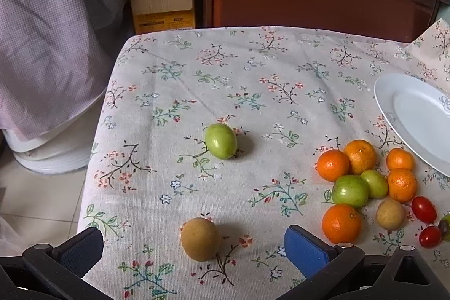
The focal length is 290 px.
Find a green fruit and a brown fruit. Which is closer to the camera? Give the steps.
Green fruit: at (221, 140), depth: about 24.6 cm
Brown fruit: at (200, 238), depth: about 18.4 cm
Depths: 18.4 < 24.6
Answer: brown fruit
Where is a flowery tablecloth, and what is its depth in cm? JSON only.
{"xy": [271, 80], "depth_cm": 34.1}
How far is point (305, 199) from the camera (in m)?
0.229
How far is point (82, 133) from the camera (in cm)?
61.4
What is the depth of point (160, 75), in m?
0.343
